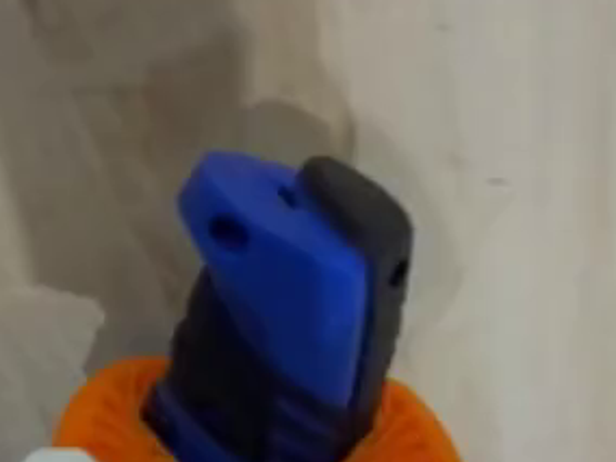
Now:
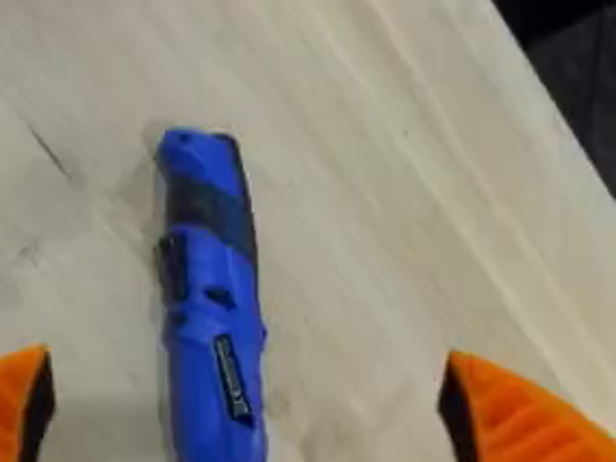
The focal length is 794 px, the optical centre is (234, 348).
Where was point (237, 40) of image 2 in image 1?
out of view
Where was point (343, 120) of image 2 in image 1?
out of view
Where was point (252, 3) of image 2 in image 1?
out of view
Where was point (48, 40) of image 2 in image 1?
out of view
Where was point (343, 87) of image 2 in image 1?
out of view
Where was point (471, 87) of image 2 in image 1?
out of view
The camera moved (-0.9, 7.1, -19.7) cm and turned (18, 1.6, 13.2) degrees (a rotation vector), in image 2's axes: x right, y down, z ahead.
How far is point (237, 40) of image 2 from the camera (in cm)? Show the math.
Match in image 1: out of view, so can't triangulate
Estimated depth ≈ 41.3 cm
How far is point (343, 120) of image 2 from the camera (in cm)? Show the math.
Match in image 1: out of view, so can't triangulate
Estimated depth ≈ 44.6 cm
